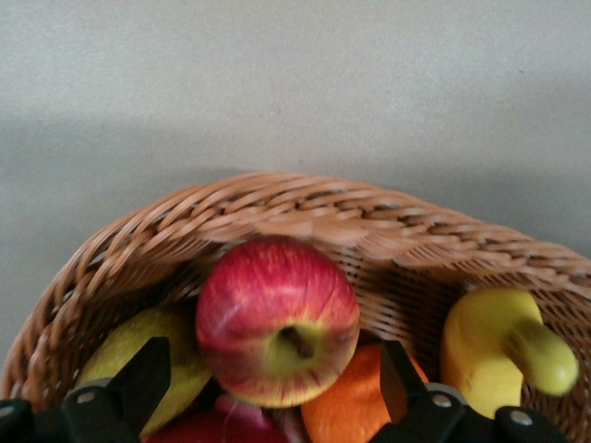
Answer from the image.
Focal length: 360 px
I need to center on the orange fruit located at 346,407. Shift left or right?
right
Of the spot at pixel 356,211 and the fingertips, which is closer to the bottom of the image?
the fingertips
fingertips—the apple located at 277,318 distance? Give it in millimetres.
approximately 44 mm
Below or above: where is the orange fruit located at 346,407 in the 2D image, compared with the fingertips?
below
